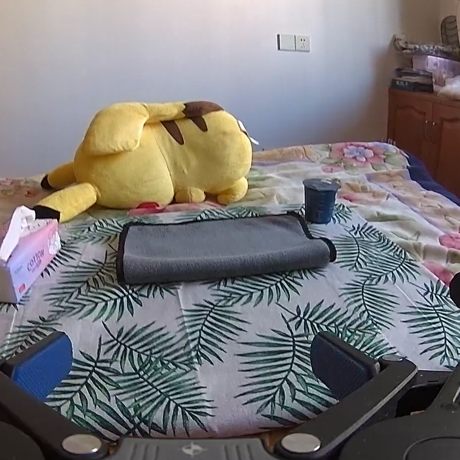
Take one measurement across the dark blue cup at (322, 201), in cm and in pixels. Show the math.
True size ≈ 5.4 cm
Edge pixels: (304, 200), (335, 202)
Apparent size = sqrt((335 - 304)^2 + (202 - 200)^2) = 31 px
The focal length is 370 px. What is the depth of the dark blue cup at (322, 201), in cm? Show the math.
Distance = focal length * true size / apparent size = 370 * 5.4 / 31 = 64.5 cm
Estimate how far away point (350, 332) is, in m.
0.365
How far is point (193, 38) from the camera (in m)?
1.545
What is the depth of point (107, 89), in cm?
161.0
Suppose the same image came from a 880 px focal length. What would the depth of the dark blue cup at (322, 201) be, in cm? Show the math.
Distance = focal length * true size / apparent size = 880 * 5.4 / 31 = 153.3 cm
